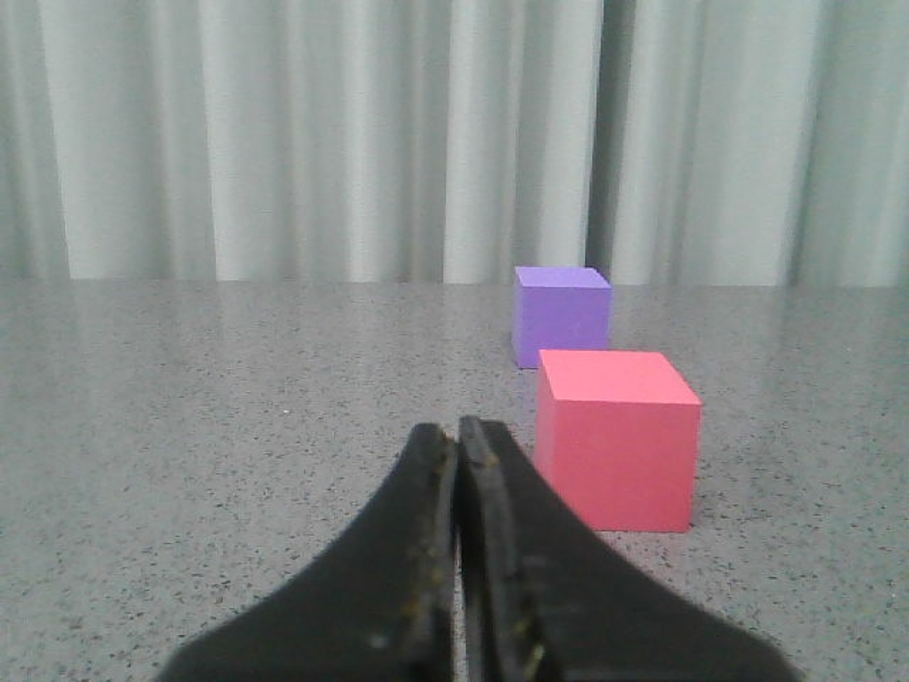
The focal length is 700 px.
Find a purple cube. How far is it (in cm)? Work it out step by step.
Position in the image: (561, 314)
Edge pixels: (514, 318), (610, 318)
Apparent size = 610 − 514 = 96 px
Physical size ≈ 6.4 cm
Depth = focal length × physical size ÷ apparent size = 700 × 6.4 ÷ 96 = 46.7 cm
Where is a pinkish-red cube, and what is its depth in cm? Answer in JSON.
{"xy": [617, 438], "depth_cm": 29.4}
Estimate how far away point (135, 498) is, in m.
0.321
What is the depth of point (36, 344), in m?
0.516
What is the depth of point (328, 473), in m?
0.344
